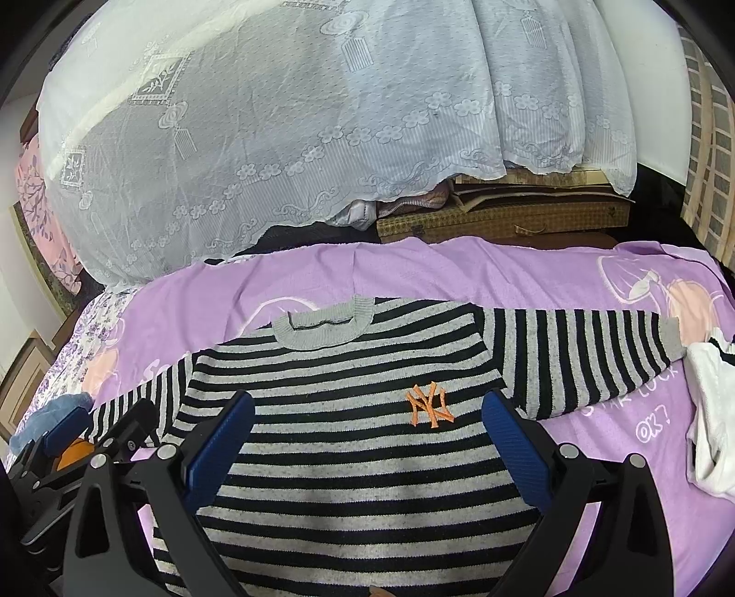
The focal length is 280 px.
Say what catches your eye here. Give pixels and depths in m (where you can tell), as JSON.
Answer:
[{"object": "white garment", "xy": [712, 413]}, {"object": "orange logo", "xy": [430, 405], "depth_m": 0.280}, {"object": "black-and-grey striped sweater", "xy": [349, 441], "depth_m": 0.266}]

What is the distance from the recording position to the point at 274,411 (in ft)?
1.026

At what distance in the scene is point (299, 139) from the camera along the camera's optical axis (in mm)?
509

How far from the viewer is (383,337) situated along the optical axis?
36.5 cm

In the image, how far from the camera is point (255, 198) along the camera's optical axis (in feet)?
1.963

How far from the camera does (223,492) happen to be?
232 millimetres

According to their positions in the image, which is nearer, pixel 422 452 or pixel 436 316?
pixel 422 452

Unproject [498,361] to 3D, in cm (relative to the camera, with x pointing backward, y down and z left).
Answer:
(-29.7, 5.7, -14.9)

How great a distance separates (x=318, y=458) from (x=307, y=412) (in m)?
0.062

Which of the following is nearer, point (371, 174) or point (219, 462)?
point (219, 462)

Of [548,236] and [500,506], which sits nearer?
[500,506]

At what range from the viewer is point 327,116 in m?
0.473

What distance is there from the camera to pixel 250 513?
212 mm

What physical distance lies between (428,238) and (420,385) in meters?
0.393

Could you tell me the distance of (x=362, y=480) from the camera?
0.757ft

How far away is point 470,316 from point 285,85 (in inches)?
22.57

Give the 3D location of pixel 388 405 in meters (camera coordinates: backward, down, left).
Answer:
(-0.289, 0.101, -0.021)
